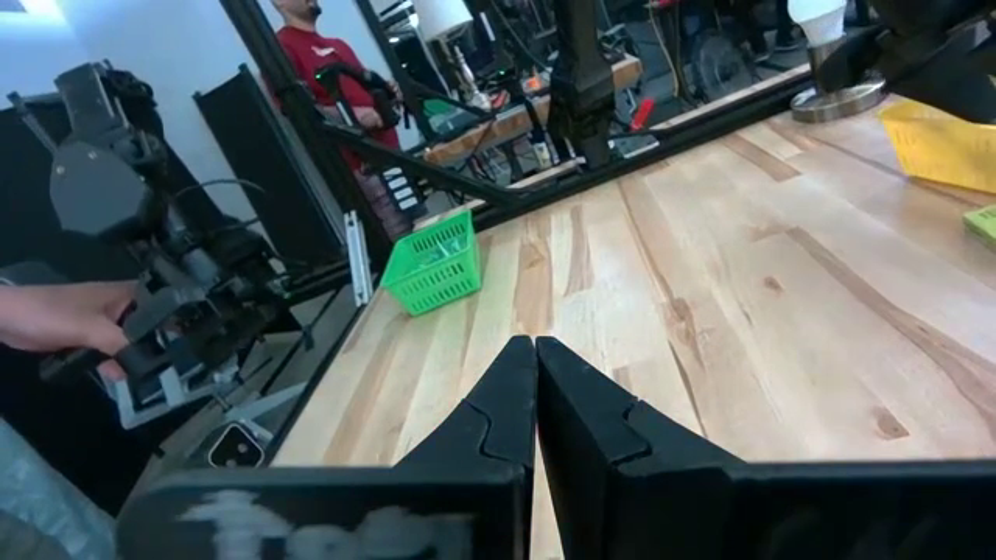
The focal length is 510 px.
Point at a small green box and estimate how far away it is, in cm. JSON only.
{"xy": [413, 279], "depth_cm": 56.9}
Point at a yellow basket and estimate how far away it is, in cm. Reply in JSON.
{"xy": [945, 147], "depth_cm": 36.3}
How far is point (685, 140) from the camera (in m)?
0.685
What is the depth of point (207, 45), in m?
3.511
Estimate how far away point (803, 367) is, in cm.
29.7
